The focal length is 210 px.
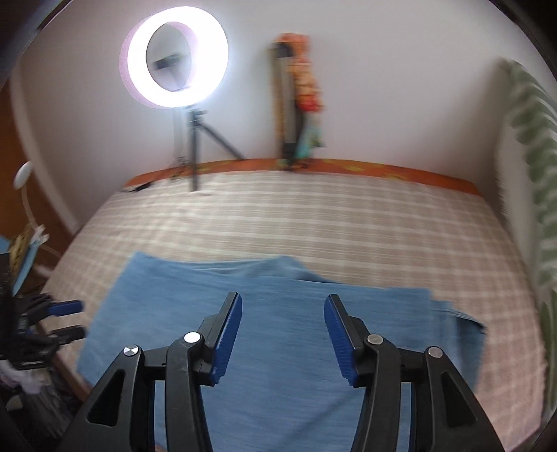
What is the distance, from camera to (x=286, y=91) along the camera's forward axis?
0.369 m

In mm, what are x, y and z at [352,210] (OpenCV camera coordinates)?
(129, -49, 374)

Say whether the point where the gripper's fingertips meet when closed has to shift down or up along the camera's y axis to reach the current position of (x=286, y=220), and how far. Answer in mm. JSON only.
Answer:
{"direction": "up", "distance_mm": 66}

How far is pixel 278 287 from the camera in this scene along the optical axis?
9.90 inches

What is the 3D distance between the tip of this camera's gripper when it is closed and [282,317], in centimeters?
11.4

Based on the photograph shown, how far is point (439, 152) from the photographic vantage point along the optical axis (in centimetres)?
42.0

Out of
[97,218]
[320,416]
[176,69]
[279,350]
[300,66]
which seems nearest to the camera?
[320,416]

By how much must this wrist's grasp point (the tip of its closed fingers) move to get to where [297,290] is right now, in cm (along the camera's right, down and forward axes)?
(1.8, 2.5, 11.5)

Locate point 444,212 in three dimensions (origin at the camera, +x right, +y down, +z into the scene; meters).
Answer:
(0.333, -0.051, 0.345)

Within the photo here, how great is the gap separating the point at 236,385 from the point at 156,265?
0.244 metres

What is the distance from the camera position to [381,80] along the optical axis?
345 mm

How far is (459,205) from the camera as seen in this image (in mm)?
357

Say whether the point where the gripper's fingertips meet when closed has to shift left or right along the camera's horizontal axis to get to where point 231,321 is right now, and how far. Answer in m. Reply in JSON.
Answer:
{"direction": "left", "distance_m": 0.024}

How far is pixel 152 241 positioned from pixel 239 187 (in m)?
0.223

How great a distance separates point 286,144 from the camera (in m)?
0.447

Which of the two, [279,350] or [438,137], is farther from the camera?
[438,137]

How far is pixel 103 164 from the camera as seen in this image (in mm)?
640

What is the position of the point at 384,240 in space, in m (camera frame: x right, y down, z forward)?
(0.167, 0.004, 0.319)

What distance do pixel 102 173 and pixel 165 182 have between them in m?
0.493

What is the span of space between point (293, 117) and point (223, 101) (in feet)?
0.651

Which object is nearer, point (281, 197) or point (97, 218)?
point (281, 197)

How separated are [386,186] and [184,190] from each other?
0.476 metres

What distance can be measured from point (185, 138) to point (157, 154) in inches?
5.45

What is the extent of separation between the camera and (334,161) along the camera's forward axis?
510 mm

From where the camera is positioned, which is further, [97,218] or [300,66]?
[97,218]

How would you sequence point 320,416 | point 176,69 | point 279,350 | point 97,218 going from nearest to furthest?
point 320,416
point 279,350
point 176,69
point 97,218

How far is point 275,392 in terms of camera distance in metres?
0.180
